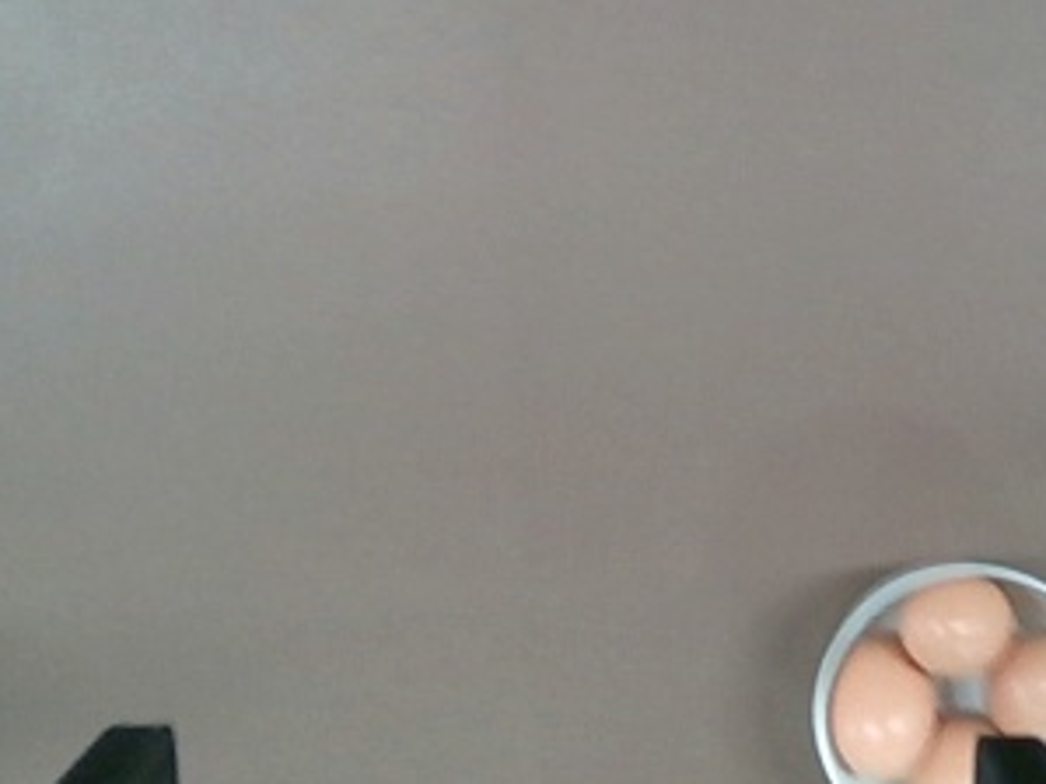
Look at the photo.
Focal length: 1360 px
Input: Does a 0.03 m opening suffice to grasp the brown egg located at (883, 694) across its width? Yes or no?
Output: No
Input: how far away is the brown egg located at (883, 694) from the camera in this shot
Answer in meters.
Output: Around 0.525 m
